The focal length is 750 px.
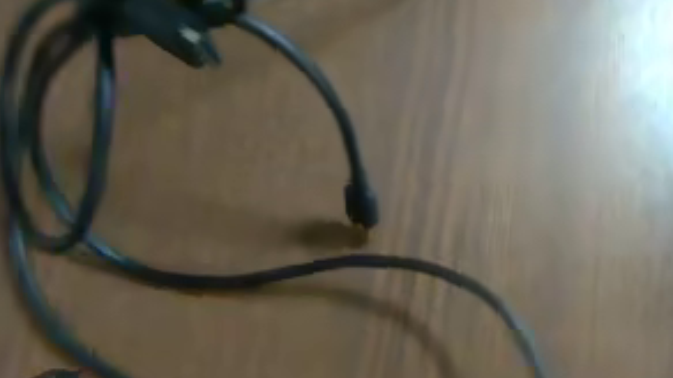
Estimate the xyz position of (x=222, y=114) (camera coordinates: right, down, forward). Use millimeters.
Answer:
(-52, -36, 369)

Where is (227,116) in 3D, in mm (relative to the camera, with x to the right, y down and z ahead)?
(-50, -35, 369)

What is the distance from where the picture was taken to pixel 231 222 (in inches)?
14.07

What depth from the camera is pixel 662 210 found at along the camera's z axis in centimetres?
35.7

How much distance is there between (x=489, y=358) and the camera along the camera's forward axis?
34.2cm

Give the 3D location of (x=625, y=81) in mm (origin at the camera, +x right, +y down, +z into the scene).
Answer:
(151, -56, 372)

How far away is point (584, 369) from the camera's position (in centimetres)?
34.0

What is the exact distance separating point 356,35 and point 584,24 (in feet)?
0.397

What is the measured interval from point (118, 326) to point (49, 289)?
34 mm

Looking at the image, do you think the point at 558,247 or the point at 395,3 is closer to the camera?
the point at 558,247

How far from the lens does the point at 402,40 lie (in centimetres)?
37.8

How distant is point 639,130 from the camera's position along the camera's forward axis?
366 millimetres

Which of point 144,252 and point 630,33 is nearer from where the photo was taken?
point 144,252

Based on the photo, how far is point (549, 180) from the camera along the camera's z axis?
14.19 inches

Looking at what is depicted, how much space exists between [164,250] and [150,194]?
27 millimetres

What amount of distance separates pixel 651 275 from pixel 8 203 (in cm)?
29.9

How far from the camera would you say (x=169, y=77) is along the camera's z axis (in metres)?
0.373

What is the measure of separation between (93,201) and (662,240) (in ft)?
0.870

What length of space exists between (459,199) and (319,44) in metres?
0.104

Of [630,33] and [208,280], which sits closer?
[208,280]

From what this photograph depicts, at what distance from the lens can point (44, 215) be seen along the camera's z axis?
358mm
